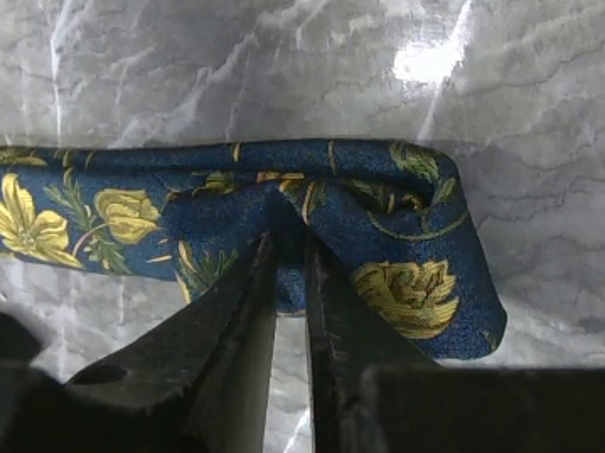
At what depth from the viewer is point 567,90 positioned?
11.2cm

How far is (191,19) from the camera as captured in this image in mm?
150

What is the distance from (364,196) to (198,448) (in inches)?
2.72

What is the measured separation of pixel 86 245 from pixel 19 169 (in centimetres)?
3.2

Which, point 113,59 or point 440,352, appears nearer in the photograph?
point 440,352

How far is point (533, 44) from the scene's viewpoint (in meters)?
0.11

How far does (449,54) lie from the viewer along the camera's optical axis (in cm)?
12.0

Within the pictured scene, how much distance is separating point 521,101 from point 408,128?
24 millimetres

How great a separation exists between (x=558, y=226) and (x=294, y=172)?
2.26 inches

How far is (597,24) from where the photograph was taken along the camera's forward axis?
0.340 feet

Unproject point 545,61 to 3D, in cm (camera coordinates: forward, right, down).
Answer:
(11.2, 4.2, -2.8)

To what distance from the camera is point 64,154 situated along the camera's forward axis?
19.8 cm

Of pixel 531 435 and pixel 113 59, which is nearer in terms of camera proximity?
pixel 531 435

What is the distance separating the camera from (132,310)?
0.23 m

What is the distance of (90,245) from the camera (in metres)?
0.20

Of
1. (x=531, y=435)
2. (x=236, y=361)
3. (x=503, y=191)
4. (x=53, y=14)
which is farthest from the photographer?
(x=53, y=14)

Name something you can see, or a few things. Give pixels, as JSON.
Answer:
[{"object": "tie", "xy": [14, 213]}]

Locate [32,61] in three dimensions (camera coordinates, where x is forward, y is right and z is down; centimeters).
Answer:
(19.0, -7.9, -4.8)
